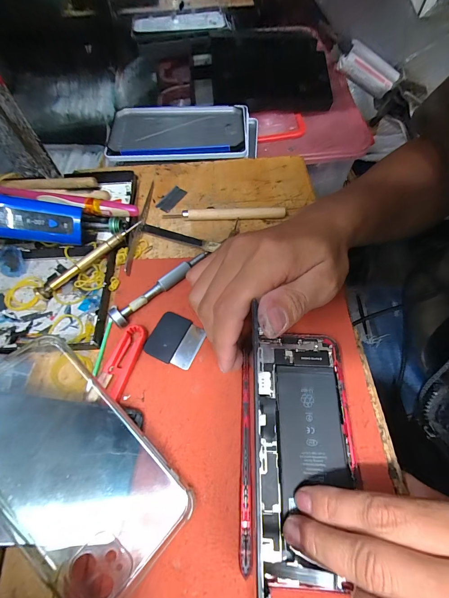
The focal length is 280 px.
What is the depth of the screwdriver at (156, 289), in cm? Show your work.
Edges: (115, 324), (206, 252)
Actual size parallel to the image plane ≈ 10.3 cm
Size in pixels = √((206 − 115)² + (324 − 252)²) = 116 px
Depth = focal length × actual size / size in pixels = 280 × 10.3 / 116 = 24.9 cm
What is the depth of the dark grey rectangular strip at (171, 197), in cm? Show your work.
Edges: (181, 188), (160, 210)
Actual size parallel to the image plane ≈ 3.4 cm
Size in pixels = √((181 − 160)² + (210 − 188)²) = 30 px
Depth = focal length × actual size / size in pixels = 280 × 3.4 / 30 = 31.7 cm
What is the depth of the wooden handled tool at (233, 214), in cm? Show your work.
Edges: (163, 215), (287, 213)
Actual size parallel to the image plane ≈ 13.0 cm
Size in pixels = √((287 − 163)² + (215 − 213)²) = 124 px
Depth = focal length × actual size / size in pixels = 280 × 13.0 / 124 = 29.4 cm
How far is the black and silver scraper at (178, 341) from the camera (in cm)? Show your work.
Edges: (153, 329), (197, 353)
Actual size parallel to the image plane ≈ 4.1 cm
Size in pixels = √((197 − 153)² + (353 − 329)²) = 50 px
Depth = focal length × actual size / size in pixels = 280 × 4.1 / 50 = 23.0 cm
